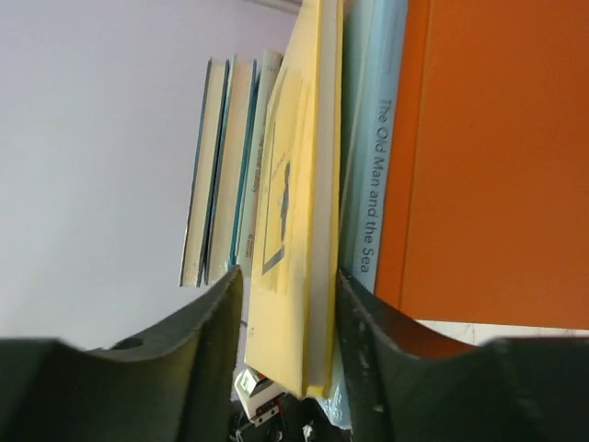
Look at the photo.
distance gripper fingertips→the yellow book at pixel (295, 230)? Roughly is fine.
2 centimeters

